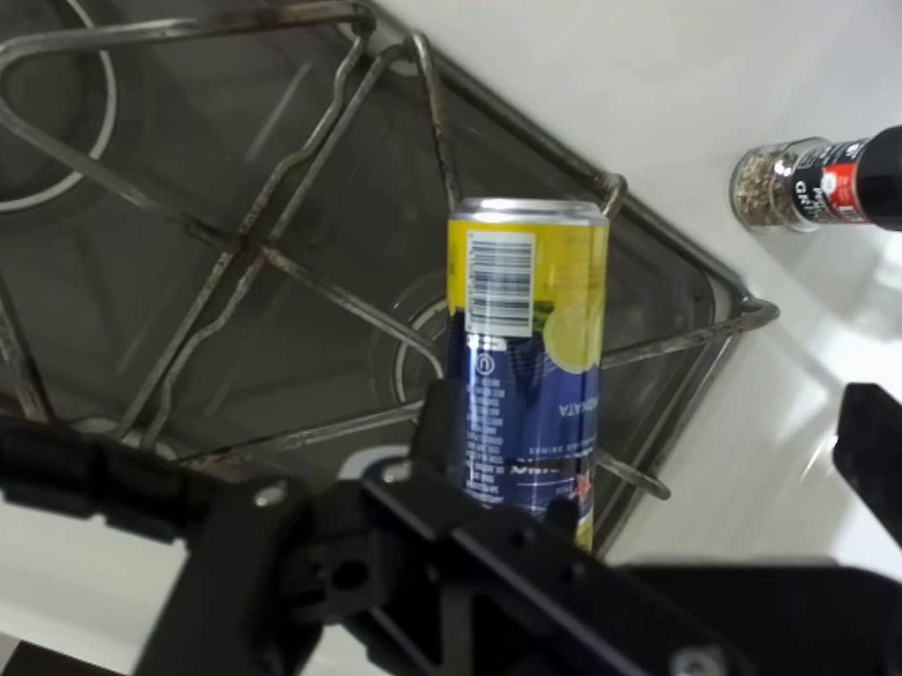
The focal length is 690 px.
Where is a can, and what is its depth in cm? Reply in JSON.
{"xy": [525, 243], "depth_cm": 22.5}
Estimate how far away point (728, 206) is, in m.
0.34
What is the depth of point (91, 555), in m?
0.29
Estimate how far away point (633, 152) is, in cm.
32.6
